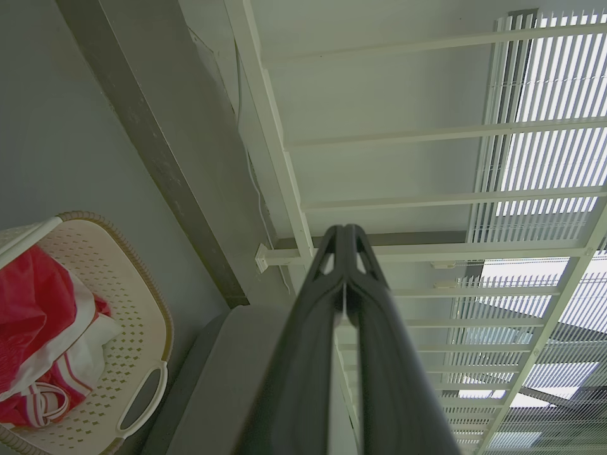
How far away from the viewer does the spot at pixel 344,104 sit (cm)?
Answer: approximately 88.8 cm
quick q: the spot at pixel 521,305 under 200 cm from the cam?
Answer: yes
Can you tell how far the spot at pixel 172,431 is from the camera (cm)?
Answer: approximately 56.2 cm
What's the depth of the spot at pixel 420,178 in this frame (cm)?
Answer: approximately 102.1 cm
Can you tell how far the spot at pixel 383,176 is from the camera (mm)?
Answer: approximately 1040 mm
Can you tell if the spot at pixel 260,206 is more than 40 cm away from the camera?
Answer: yes
